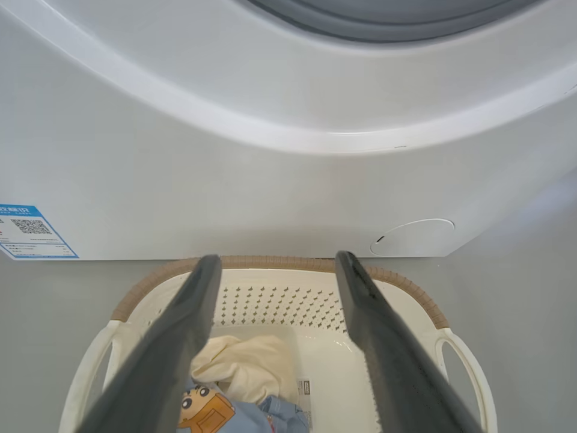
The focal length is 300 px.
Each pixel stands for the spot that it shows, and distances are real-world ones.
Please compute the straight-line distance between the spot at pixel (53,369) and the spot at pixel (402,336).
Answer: It comes to 377mm.
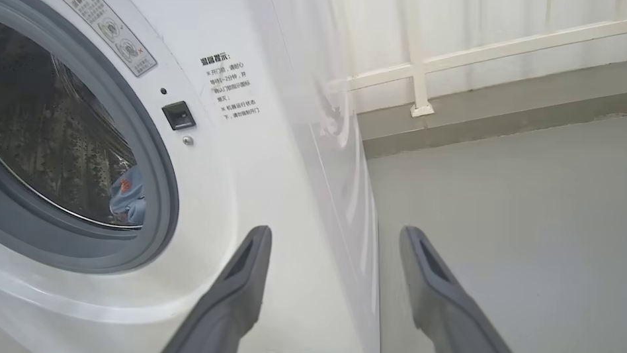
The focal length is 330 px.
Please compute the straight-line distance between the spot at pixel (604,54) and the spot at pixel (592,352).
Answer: It comes to 985mm.
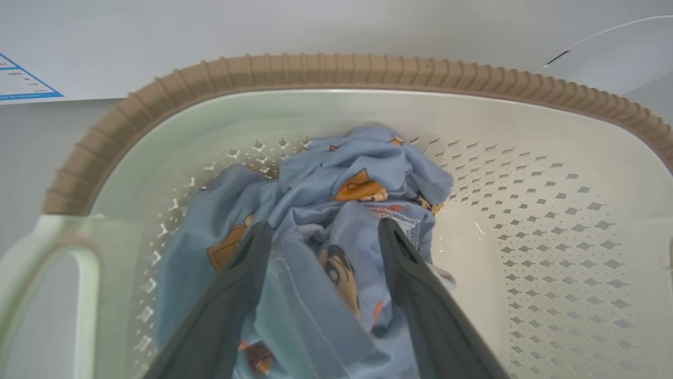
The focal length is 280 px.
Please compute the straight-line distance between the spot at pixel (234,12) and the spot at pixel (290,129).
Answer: It comes to 69mm.
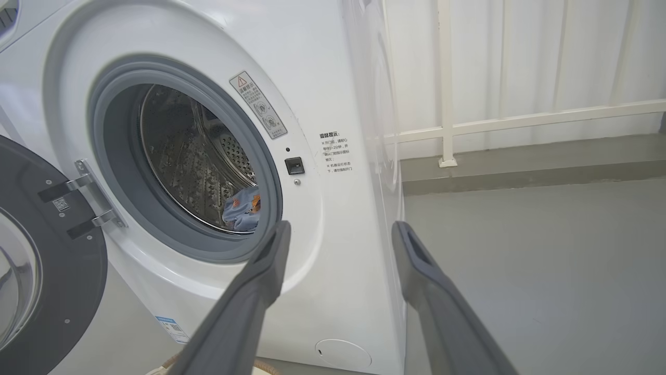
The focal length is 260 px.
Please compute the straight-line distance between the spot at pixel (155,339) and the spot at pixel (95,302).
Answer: It comes to 323mm.
